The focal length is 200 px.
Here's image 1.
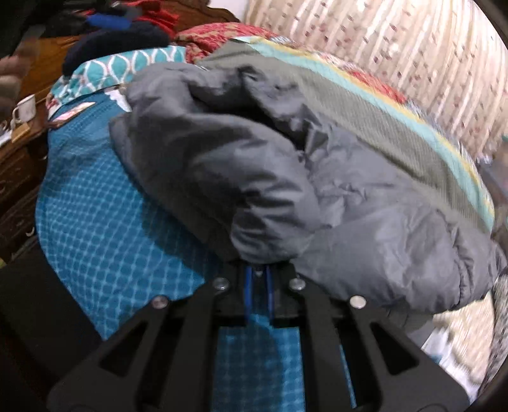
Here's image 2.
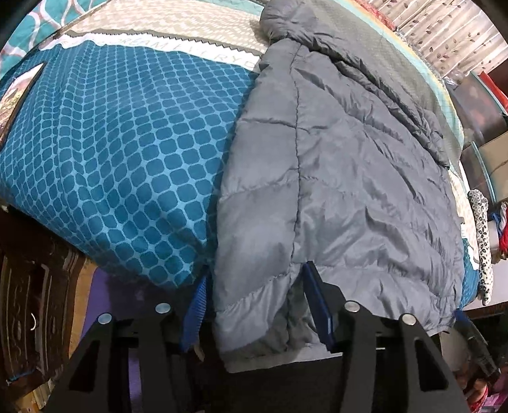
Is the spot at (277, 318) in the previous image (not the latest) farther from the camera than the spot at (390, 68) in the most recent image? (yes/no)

no

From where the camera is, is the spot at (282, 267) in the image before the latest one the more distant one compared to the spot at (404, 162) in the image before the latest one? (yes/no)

no

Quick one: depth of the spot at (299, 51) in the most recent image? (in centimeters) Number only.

20.5

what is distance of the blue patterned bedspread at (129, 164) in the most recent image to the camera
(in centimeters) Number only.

10.7

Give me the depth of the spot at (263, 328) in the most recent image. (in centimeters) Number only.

9.2

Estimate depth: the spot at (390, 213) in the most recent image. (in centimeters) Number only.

15.3

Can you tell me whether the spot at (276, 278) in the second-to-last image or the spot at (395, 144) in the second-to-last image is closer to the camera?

spot at (276, 278) in the second-to-last image

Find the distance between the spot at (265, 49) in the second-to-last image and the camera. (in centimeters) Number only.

67.5

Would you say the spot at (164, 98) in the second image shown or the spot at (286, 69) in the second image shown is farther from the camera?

spot at (286, 69) in the second image shown

